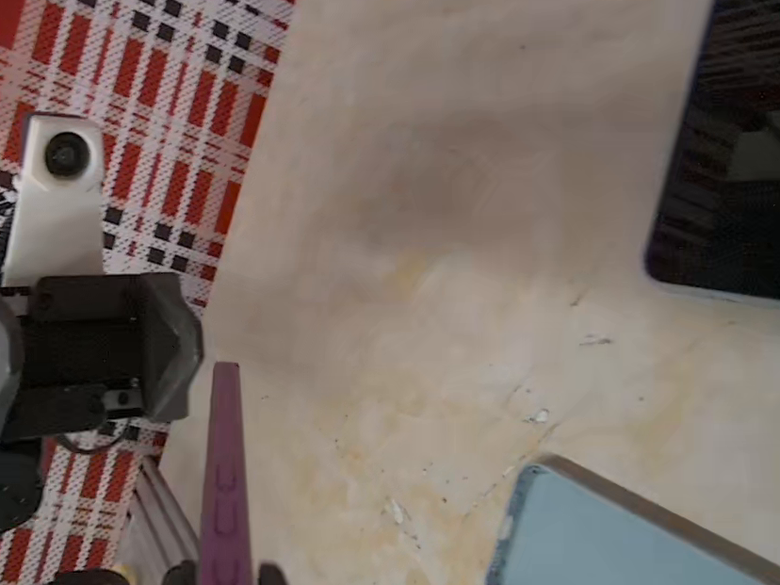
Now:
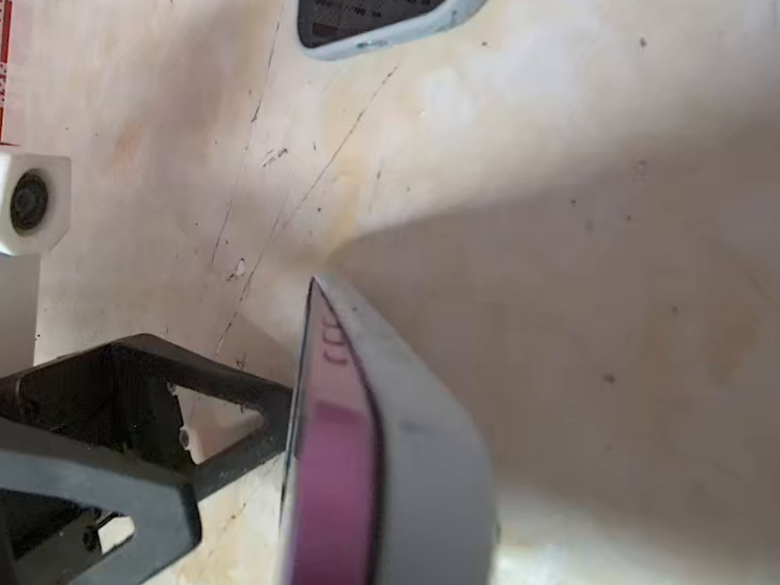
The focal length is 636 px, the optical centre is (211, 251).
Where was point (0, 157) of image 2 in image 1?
moved
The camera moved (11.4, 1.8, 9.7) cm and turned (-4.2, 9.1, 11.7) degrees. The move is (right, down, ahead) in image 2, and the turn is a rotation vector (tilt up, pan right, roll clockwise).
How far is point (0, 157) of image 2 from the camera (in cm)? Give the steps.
Match in image 1: it moved, so can't triangulate
Estimated depth ≈ 19.0 cm
